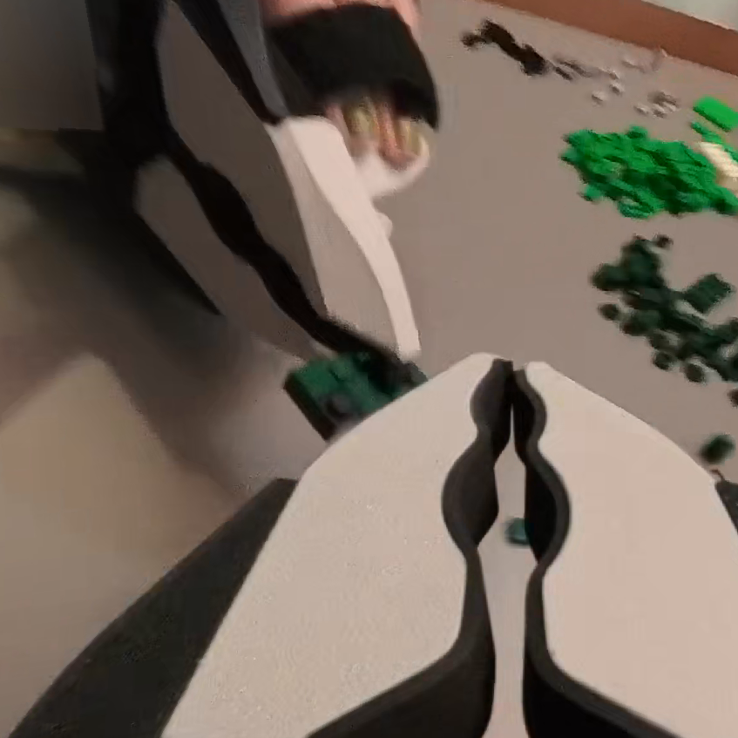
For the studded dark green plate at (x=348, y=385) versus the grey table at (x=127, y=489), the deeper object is the grey table.
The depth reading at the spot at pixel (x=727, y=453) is 24.8 cm.
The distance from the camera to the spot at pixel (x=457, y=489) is 9.4 cm.
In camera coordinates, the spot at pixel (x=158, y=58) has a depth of 18.2 cm.
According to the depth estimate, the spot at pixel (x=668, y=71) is 50.5 cm from the camera.
